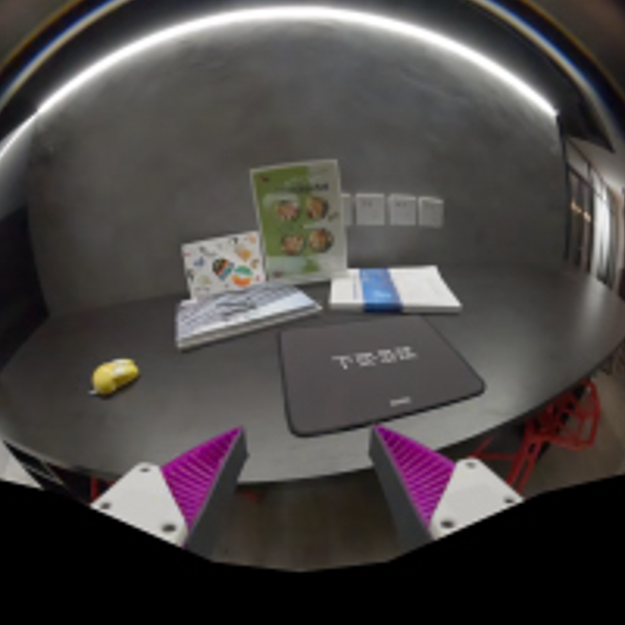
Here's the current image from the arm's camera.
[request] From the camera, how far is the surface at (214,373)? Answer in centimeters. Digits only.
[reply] 41.3
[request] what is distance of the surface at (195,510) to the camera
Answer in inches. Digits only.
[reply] 2.8
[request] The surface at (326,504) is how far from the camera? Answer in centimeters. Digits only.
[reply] 106.5
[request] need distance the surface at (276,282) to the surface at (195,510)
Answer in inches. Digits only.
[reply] 26.1
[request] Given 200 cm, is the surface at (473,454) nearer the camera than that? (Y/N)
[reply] Y.
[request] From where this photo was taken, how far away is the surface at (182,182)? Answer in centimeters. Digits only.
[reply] 62.5
